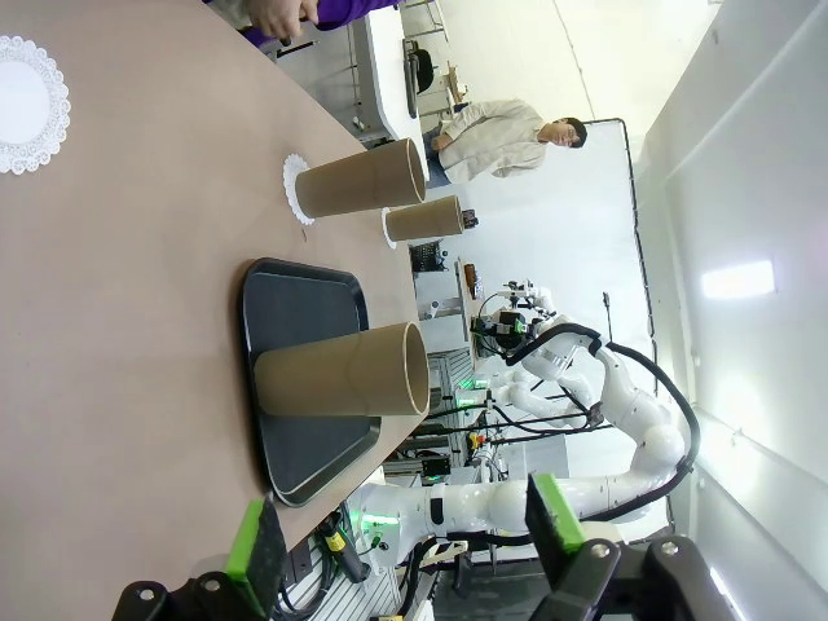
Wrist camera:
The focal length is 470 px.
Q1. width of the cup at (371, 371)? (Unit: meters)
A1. about 0.071 meters

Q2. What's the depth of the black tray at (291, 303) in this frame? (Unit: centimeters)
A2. about 53.4 centimeters

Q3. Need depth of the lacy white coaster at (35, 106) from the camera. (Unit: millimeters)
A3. about 206 millimeters

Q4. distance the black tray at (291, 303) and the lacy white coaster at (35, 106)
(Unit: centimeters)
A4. about 36.2 centimeters

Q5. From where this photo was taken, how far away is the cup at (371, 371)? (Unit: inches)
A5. about 15.1 inches

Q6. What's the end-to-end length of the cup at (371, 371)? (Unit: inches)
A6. about 6.6 inches

